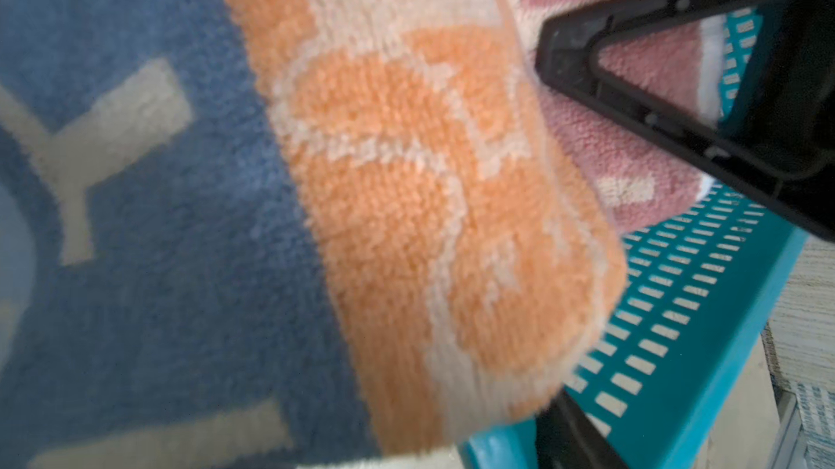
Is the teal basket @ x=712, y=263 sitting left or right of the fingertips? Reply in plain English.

Right for the teal basket @ x=712, y=263.

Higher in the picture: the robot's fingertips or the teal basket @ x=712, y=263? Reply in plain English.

In the picture, the teal basket @ x=712, y=263 appears higher than the robot's fingertips.

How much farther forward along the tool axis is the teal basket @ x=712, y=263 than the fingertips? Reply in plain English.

Estimated 0.070 m.

